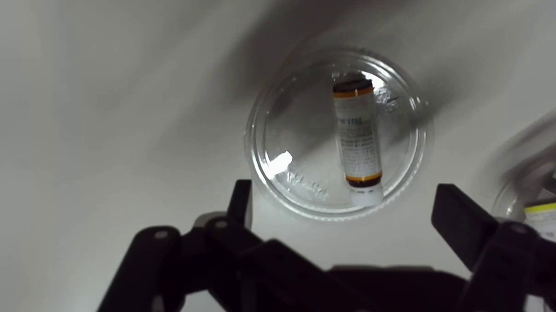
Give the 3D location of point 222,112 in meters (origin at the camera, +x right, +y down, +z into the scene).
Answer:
(-0.038, -0.030, 0.231)

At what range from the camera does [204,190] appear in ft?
0.822

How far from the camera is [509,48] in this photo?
0.675 ft

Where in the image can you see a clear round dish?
[303, 136]

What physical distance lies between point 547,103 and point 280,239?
20.2cm

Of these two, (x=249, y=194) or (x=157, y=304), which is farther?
(x=249, y=194)

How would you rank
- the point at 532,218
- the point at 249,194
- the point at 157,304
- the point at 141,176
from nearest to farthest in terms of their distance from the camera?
the point at 157,304 → the point at 249,194 → the point at 532,218 → the point at 141,176

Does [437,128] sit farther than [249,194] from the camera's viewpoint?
Yes

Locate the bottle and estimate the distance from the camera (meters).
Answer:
(358, 138), 0.208 meters

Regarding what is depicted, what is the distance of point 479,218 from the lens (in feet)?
0.413

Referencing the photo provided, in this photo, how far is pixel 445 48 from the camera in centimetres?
20.8

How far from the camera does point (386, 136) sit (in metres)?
0.228

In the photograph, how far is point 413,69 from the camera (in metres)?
0.214

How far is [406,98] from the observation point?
0.219 meters

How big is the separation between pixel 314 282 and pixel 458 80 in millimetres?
187

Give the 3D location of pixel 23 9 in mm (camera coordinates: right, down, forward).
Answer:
(-163, -94, 219)

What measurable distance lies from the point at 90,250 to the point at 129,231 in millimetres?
39

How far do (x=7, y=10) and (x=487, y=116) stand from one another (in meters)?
0.319

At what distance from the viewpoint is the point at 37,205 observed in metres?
0.265
